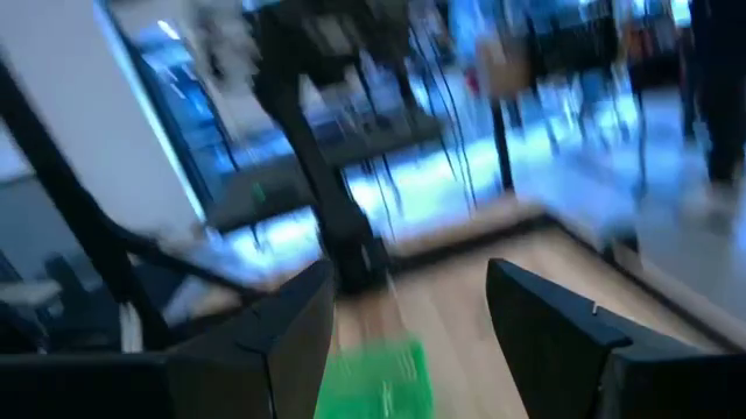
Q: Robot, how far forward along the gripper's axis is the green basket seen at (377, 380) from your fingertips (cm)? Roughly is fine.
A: Approx. 27 cm.
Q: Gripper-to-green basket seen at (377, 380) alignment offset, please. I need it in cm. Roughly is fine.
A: Left by 2 cm and down by 30 cm.
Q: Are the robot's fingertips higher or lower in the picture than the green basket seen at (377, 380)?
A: Higher.
